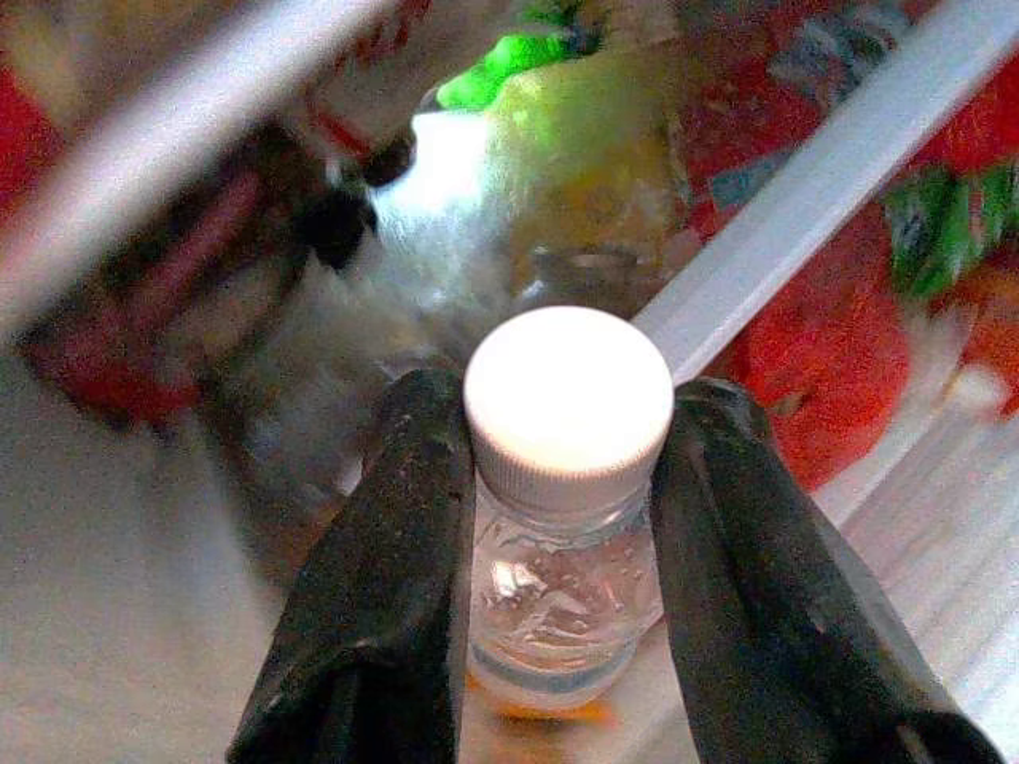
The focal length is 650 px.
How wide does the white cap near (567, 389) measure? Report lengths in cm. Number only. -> 2.6
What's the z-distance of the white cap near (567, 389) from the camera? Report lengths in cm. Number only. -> 8.5
